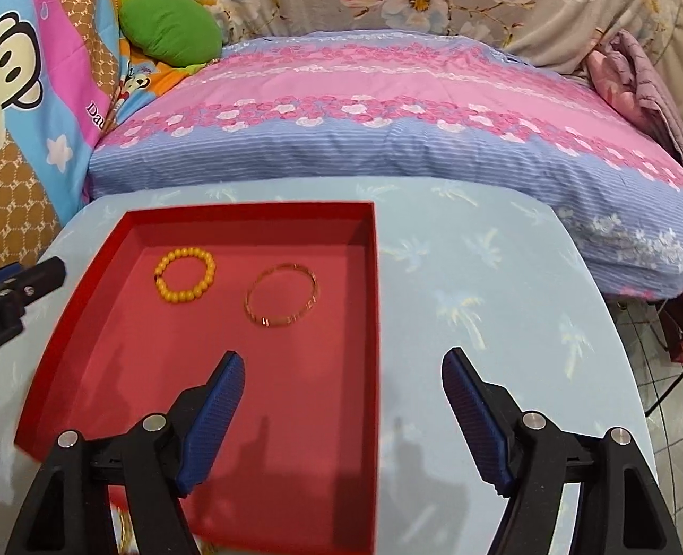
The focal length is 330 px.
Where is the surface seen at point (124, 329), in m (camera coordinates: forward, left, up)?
(0.237, 0.187, -0.045)

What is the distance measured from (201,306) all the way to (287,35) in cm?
107.6

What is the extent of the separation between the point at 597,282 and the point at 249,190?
1.779 ft

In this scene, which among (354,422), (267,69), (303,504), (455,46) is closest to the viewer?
(303,504)

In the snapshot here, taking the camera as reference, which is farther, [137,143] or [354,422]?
[137,143]

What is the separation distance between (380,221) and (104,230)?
340 mm

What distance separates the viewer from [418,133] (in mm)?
378

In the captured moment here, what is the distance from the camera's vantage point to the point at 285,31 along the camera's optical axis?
0.885 meters

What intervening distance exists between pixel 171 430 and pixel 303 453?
12.9 cm

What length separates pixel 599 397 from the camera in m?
0.180

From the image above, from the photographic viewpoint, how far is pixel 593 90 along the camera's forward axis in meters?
0.727

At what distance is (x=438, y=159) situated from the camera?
14.93 inches

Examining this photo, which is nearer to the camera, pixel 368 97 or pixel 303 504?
pixel 303 504

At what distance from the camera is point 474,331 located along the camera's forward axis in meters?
0.229

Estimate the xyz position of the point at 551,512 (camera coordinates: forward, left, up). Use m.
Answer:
(0.042, -0.041, -0.046)

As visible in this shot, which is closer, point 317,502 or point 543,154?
point 317,502

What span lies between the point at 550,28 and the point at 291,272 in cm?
114.7

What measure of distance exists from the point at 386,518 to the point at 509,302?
18.7cm

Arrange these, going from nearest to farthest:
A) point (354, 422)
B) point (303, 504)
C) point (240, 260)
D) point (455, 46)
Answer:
point (303, 504) → point (354, 422) → point (240, 260) → point (455, 46)

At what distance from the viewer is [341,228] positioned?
0.911ft

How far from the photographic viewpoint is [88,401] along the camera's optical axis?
0.625 ft

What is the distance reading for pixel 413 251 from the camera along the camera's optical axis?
28.6 centimetres

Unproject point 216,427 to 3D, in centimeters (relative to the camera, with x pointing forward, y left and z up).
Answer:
(8.4, 3.7, -4.4)
